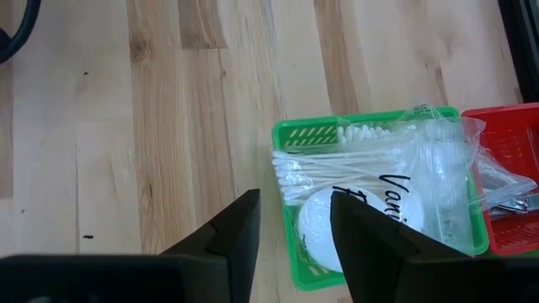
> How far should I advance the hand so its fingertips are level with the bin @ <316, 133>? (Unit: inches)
3.7 inches.
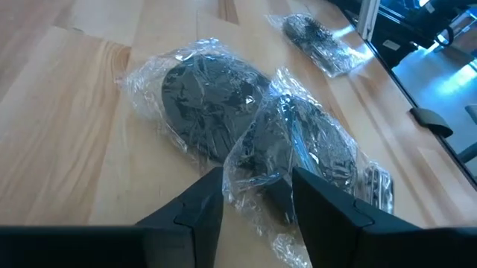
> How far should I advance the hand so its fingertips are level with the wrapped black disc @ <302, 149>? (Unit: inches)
0.7 inches.
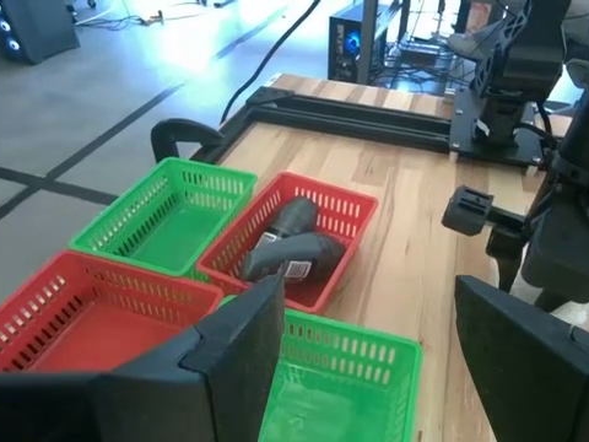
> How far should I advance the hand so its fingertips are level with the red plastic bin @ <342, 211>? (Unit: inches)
11.9 inches.
